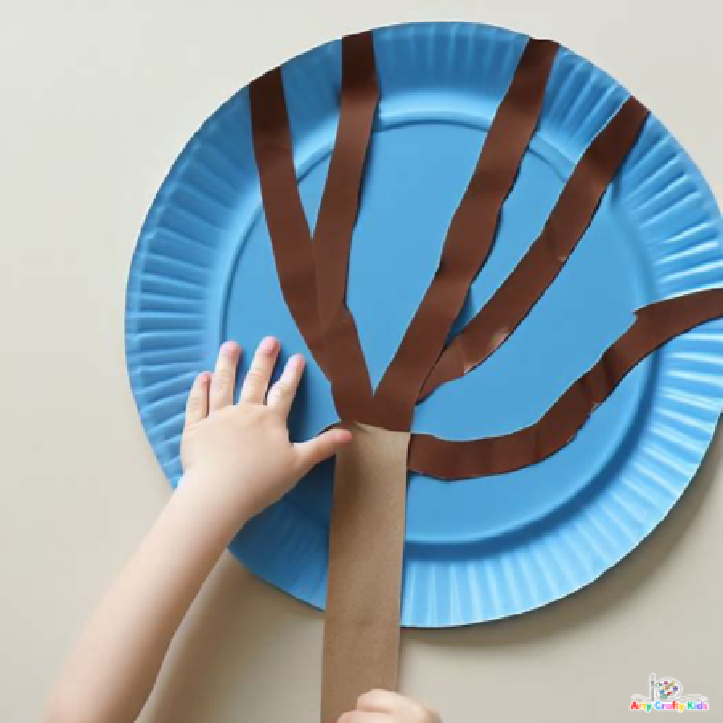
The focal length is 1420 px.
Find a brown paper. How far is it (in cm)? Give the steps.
Pixel: (468, 238)
Edges: (388, 428), (548, 42)
Size in pixels = √((548 - 388)² + (428 - 42)²) = 418 px
Actual size ≈ 15.5 cm
Distance = focal length × actual size / size in pixels = 1420 × 15.5 / 418 = 52.7 cm
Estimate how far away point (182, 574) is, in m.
0.490
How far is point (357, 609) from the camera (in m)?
0.509
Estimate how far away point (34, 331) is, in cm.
54.7
